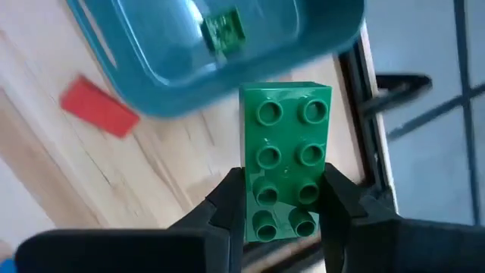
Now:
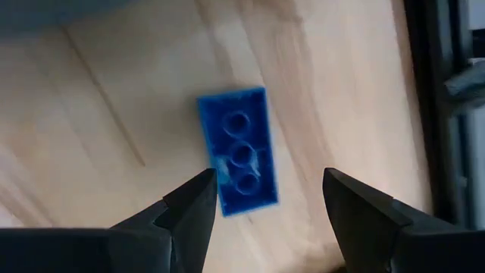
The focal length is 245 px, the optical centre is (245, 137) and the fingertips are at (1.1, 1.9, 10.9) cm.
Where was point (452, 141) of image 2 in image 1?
[367, 133]
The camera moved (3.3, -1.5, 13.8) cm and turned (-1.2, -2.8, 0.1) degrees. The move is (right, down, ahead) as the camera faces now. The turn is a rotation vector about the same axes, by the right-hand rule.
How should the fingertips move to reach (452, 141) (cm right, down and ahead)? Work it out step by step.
In image 1: (367, 133)
Lens distortion: small
With the camera's turn undone = (367, 133) rotated by (1.2, 2.8, -0.1) degrees = (382, 127)
Shift in x = 382 − 452 = -70 px
Pixels from centre = 382 − 245 = 137 px
Depth = (focal length × move right − pixels from centre × move ahead) ÷ shift = (245 × 3.3 − 137 × 13.8) ÷ (-70) = (808.5 − 1890.6) ÷ (-70) = -1082.1 ÷ (-70) = 15.5 cm
Right of the camera ≈ 13.3 cm
Down from the camera ≈ 0.2 cm
Offset = (right, down, depth) − fingertips = (13.3, 0.2, 15.5) − (1.1, 1.9, 10.9) = (12.2, -1.7, 4.6) cm
Between the fingers? no
